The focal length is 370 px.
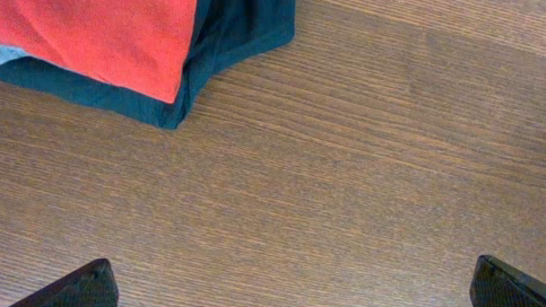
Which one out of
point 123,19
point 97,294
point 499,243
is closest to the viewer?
point 97,294

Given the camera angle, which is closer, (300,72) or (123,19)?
(123,19)

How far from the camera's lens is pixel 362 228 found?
0.250 m

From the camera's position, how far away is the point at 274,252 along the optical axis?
249 mm

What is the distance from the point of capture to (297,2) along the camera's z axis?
0.885 ft

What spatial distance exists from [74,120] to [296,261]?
18.2 centimetres

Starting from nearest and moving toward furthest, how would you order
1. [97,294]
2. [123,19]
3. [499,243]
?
[97,294] → [123,19] → [499,243]

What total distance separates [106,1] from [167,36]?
2.9cm

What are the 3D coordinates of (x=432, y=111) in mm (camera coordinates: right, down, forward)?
(116, -31, 259)

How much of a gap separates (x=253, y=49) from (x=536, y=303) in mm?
218

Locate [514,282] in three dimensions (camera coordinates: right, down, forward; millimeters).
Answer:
(52, 28, 75)

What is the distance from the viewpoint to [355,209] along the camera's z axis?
25.2 cm

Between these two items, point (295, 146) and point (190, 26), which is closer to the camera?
point (190, 26)

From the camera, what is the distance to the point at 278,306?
24.5cm

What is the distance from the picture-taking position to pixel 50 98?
264 millimetres

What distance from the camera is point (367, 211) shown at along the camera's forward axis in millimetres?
251

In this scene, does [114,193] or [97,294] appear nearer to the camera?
[97,294]

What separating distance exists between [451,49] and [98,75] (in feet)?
0.775

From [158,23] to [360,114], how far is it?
0.490 feet

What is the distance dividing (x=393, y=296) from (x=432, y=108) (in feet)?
0.442

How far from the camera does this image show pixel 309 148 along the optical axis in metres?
0.257

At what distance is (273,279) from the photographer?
24.7cm

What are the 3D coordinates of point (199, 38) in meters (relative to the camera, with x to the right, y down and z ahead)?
(-0.048, -0.075, 0.242)
